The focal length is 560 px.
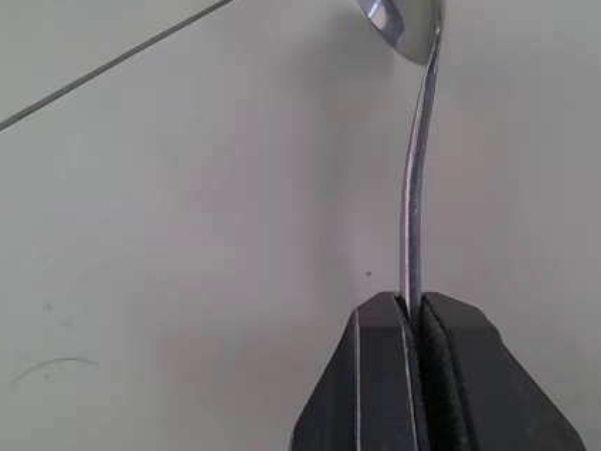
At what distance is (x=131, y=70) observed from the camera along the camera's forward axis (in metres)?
0.154

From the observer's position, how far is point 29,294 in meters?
0.125

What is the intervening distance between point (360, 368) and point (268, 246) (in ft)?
0.185

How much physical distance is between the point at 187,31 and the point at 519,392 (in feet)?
0.428

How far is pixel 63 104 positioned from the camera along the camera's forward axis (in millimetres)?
151

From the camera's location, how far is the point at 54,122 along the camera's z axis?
0.487ft

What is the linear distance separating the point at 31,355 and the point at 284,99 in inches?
3.23

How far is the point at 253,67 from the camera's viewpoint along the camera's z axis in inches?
5.81

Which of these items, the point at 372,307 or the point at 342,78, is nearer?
the point at 372,307

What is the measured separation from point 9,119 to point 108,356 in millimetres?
75

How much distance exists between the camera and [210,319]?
0.115 meters

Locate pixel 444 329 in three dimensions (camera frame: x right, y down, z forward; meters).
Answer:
(0.020, 0.014, 0.075)

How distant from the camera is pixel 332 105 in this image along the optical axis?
13.6cm

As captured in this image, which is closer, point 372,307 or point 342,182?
point 372,307

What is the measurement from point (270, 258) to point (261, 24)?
0.070 meters

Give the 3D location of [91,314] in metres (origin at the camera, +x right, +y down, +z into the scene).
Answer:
(-0.045, 0.019, 0.120)

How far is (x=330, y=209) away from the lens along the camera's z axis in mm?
122

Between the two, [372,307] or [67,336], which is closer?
[372,307]

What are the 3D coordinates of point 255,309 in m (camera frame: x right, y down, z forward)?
(-0.009, 0.017, 0.114)

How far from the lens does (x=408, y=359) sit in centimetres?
7.0
